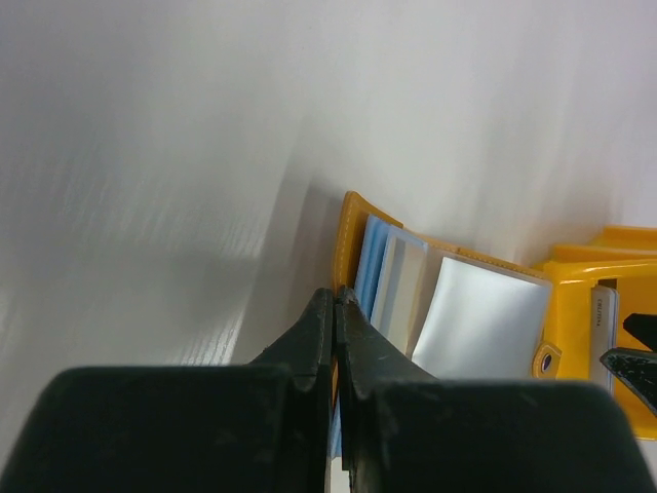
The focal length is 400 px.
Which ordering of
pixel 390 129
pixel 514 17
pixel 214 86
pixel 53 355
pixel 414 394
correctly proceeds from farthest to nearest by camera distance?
1. pixel 514 17
2. pixel 390 129
3. pixel 214 86
4. pixel 53 355
5. pixel 414 394

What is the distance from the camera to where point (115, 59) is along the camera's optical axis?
0.125m

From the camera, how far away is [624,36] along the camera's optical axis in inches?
13.53

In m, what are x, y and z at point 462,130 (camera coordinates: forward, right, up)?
(0.229, 0.074, 0.066)

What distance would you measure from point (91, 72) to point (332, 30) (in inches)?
3.79

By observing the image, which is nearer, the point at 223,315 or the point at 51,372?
the point at 51,372

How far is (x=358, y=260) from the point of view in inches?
6.30

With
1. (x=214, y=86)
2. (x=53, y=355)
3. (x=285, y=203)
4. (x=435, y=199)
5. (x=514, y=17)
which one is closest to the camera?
(x=53, y=355)

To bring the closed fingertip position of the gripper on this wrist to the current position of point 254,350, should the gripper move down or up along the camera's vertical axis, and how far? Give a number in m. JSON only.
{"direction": "down", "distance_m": 0.023}

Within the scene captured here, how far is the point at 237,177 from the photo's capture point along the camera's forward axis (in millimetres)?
153

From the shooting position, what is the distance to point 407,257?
17.3cm

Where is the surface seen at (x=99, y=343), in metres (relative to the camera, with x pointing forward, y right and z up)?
(0.131, -0.077, -0.032)

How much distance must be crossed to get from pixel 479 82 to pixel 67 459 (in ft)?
0.837

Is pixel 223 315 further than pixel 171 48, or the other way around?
pixel 223 315

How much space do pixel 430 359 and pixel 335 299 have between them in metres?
0.090

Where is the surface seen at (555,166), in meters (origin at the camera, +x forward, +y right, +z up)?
(0.297, 0.166, 0.060)

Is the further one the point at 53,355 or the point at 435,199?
the point at 435,199

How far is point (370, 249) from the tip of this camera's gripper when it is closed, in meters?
0.024

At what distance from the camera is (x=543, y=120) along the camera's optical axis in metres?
0.280

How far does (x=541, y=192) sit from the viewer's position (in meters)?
0.289

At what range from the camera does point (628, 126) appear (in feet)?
1.214

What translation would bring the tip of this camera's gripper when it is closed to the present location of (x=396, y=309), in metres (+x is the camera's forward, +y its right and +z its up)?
(0.024, 0.026, -0.008)

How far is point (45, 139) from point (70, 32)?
32mm

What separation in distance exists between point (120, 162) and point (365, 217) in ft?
0.307

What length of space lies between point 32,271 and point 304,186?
0.325 ft

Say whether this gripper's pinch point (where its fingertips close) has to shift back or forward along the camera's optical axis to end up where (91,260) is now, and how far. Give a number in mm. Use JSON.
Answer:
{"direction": "back", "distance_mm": 22}

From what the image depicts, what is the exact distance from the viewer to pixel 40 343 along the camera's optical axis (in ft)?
0.398
